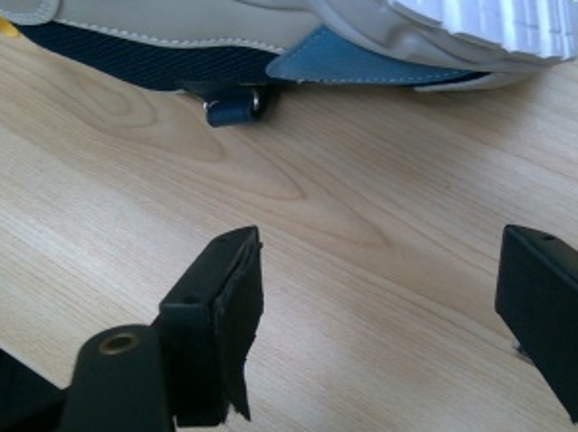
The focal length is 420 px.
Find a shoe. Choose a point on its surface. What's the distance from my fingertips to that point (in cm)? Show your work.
Where the fingertips would meet: pixel (377, 257), depth ≈ 11.2 cm
Shoe: pixel (224, 45), depth ≈ 12.9 cm
Ahead = object depth − fingertip depth = 12.9 − 11.2 = 1.7 cm
Right of the fingertips ≈ -4.6 cm
Down from the fingertips ≈ -6.4 cm
Total distance = √(ahead² + right² + down²) = √(1.7² + (-4.6)² + (-6.4)²) = 8.1 cm
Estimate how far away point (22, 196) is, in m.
0.186
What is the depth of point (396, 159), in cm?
17.1
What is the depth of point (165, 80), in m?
0.144
